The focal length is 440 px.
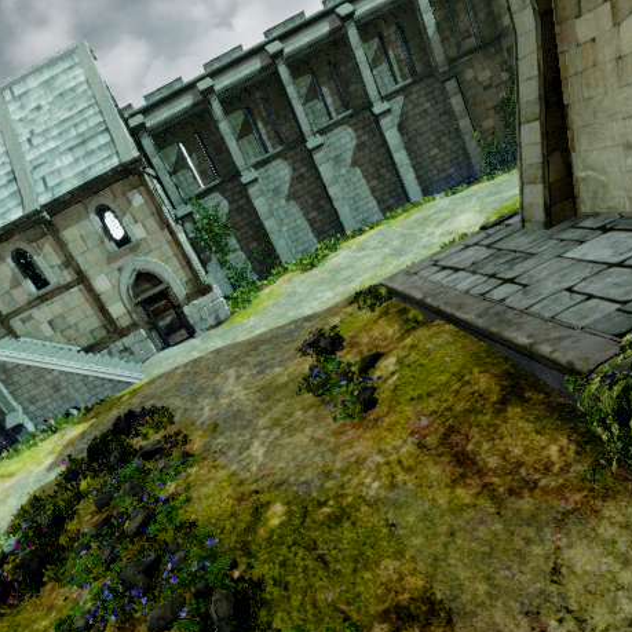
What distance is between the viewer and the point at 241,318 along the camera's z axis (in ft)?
62.3

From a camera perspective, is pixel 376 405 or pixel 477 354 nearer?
pixel 477 354

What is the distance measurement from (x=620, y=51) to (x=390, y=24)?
61.2 ft

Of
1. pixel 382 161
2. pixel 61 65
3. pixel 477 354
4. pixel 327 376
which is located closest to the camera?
pixel 477 354

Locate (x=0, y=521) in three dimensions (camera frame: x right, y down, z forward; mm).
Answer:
(-8511, 5542, 10703)

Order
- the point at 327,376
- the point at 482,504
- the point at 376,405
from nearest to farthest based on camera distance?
the point at 482,504 → the point at 376,405 → the point at 327,376

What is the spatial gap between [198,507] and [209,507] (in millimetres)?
278

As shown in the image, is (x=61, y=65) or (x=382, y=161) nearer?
(x=61, y=65)

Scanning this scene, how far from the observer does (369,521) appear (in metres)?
5.65

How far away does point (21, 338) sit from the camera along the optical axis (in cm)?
1809

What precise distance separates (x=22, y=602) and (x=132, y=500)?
2395 mm

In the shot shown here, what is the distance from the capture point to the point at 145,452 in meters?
9.99

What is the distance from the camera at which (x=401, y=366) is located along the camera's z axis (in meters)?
8.20

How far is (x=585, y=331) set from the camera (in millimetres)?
5601

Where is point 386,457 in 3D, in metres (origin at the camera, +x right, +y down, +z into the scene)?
(1.04, 2.17, 6.64)

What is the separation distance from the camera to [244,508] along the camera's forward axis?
690 cm

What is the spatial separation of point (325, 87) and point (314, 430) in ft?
65.8

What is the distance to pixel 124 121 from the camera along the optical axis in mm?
21437

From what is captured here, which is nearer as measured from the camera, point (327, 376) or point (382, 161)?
point (327, 376)

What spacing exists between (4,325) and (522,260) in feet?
64.1

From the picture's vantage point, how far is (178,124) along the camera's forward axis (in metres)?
22.0

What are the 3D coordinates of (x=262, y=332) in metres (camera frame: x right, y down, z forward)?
(-1.99, 0.65, 15.76)

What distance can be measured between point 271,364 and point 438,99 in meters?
18.4
